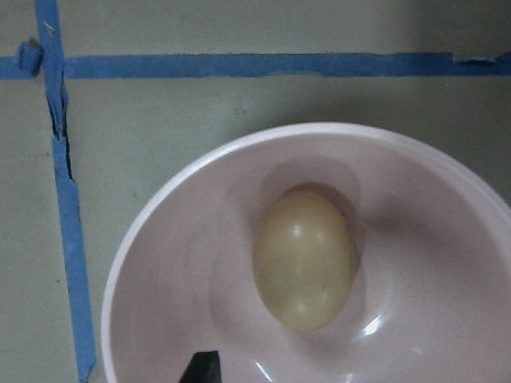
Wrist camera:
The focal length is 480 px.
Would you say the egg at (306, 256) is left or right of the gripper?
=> left
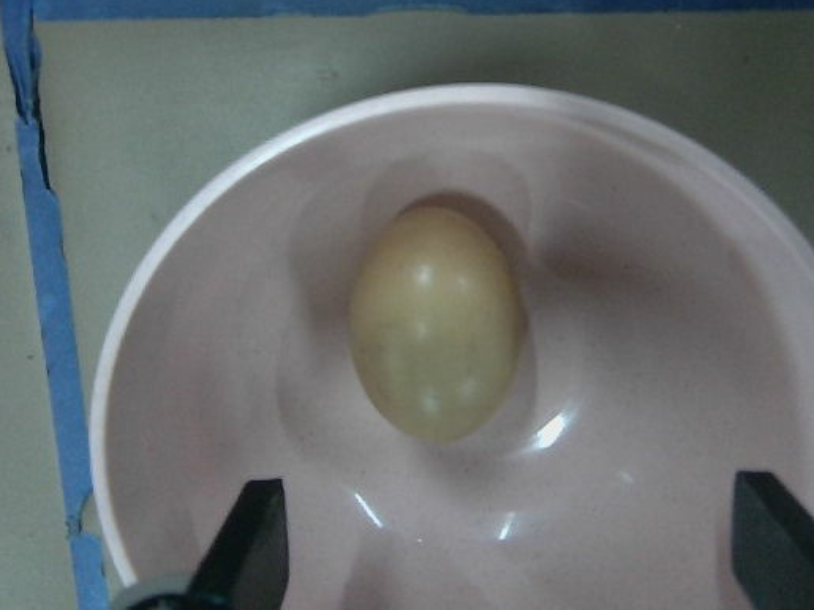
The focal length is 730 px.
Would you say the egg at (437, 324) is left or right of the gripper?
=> left
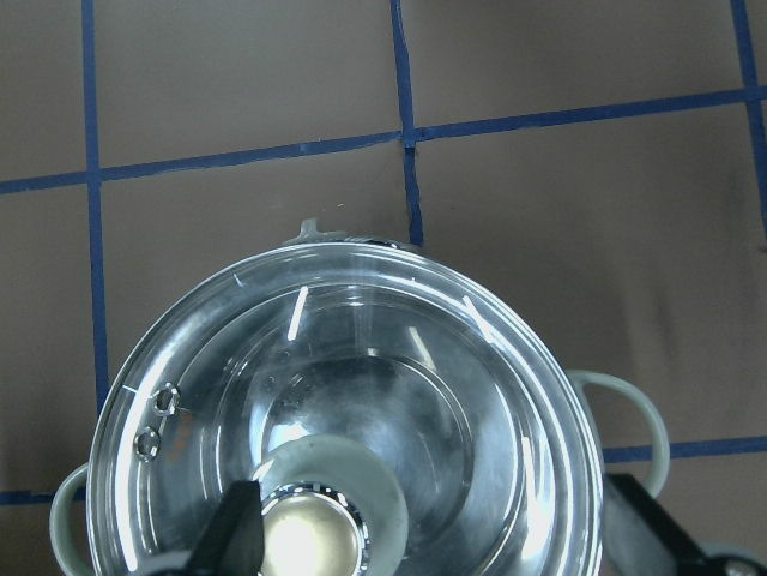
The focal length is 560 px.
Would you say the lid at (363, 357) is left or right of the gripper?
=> left
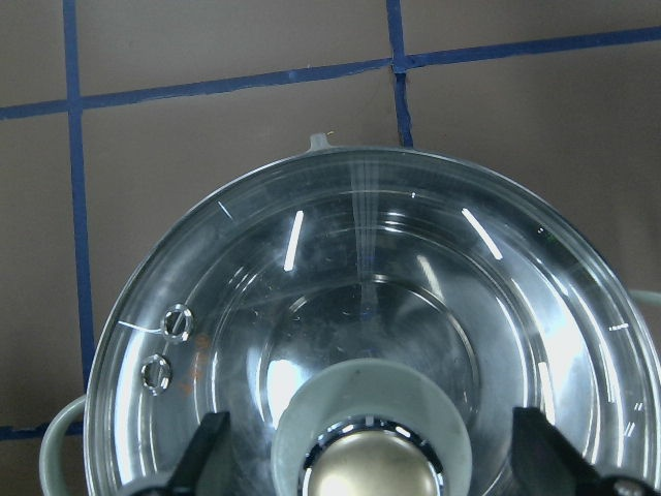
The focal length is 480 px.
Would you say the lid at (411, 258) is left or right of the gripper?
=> right
